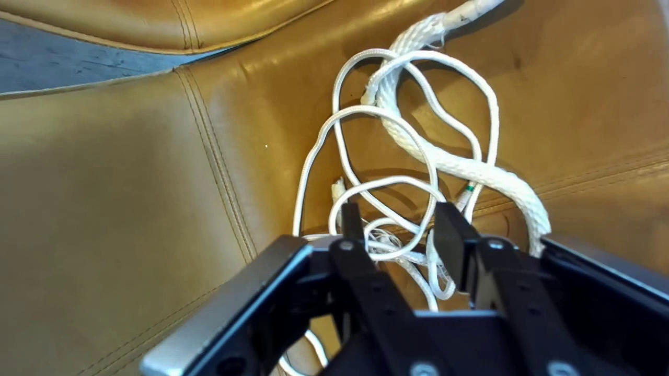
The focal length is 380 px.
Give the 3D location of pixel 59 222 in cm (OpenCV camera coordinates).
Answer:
(-17.7, 2.2, 24.8)

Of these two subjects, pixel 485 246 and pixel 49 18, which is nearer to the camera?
pixel 485 246

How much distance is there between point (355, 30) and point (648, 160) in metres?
0.257

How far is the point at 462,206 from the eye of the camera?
33.1 centimetres

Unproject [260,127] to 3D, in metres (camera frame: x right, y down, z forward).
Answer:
(-0.070, -0.058, 0.366)

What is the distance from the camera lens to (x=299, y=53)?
0.350m

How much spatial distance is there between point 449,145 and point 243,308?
276 mm

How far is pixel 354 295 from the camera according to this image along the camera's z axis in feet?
0.308

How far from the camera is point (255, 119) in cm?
36.5

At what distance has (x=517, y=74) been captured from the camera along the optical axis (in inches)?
12.22

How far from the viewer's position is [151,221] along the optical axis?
30.6 centimetres

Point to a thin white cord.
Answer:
[395,179]

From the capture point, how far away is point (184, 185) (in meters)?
0.335

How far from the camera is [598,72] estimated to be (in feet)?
0.976

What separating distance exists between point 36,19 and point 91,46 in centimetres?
4.5

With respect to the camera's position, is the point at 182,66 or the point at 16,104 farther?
the point at 182,66

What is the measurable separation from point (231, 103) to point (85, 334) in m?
0.218

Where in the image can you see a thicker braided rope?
(460, 167)

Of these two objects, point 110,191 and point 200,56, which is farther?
point 200,56
